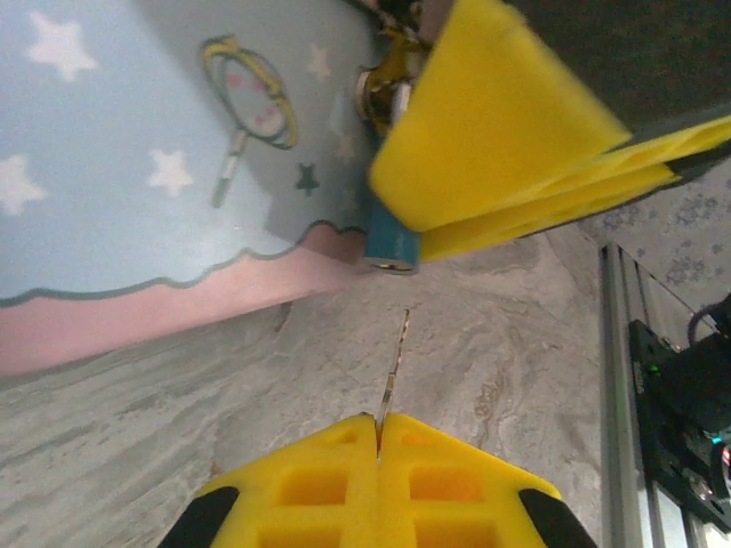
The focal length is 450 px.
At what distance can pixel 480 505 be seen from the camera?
0.199 feet

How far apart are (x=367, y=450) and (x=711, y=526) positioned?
13.45 inches

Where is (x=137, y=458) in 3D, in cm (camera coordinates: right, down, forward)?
(-6.9, 5.7, 13.6)

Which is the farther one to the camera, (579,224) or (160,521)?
(579,224)

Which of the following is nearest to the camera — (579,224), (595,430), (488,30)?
(488,30)

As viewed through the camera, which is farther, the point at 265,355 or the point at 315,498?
the point at 265,355

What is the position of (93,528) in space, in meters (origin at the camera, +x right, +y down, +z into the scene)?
(-0.073, 0.069, 0.120)

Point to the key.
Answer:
(391, 380)

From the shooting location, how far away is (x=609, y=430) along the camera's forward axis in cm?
29.9

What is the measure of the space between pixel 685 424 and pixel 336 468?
1.186 feet

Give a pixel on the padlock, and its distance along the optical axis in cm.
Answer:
(388,234), 8.4 cm

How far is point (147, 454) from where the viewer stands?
0.138 m

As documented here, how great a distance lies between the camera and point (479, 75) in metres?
0.064

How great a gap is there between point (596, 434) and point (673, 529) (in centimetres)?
6.4

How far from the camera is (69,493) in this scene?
12.2 cm

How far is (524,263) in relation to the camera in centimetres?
40.7

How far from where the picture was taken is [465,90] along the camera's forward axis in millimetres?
66

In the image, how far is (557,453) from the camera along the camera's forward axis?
253 millimetres

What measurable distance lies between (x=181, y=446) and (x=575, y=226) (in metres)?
0.571
